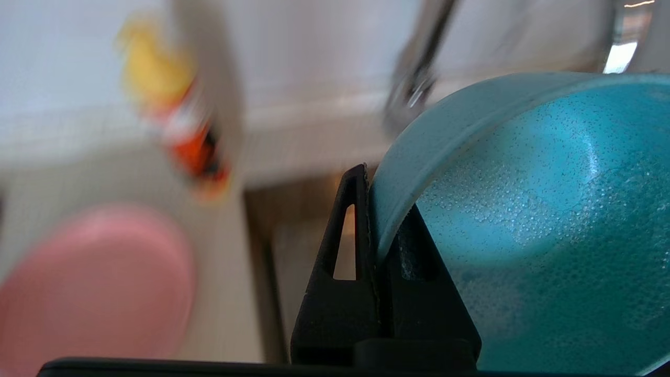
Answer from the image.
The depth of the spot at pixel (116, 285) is 38.3 centimeters.
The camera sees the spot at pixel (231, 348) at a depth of 36.2 centimeters.
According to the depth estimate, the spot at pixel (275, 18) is 40.9 centimeters from the camera.
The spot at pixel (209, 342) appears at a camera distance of 36.3 centimeters.
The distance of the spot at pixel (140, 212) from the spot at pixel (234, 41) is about 24.4 centimeters.
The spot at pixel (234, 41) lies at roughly 42.0 centimeters from the camera.
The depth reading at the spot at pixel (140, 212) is 42.5 centimeters.
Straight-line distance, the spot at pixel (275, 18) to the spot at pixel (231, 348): 38.3 centimeters.
